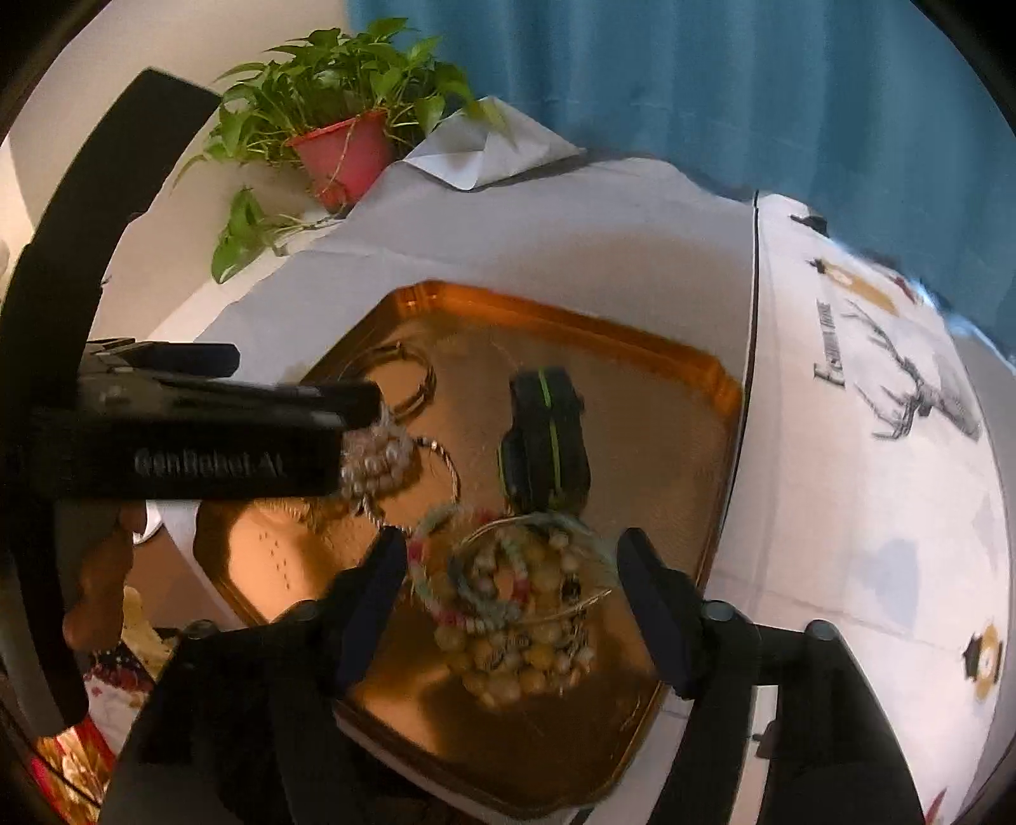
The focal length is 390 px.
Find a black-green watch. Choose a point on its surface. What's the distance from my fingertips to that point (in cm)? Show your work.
Where the fingertips would meet: at (512, 536), depth ≈ 12.9 cm
Black-green watch: at (545, 437), depth ≈ 13.5 cm
Ahead = object depth − fingertip depth = 13.5 − 12.9 = 0.6 cm
Right of the fingertips ≈ 1.1 cm
Down from the fingertips ≈ -3.4 cm
Distance = √(ahead² + right² + down²) = √(0.6² + 1.1² + (-3.4)²) = 3.6 cm
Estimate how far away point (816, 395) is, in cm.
20.3
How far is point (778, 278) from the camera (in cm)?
29.0
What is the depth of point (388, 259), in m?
0.351
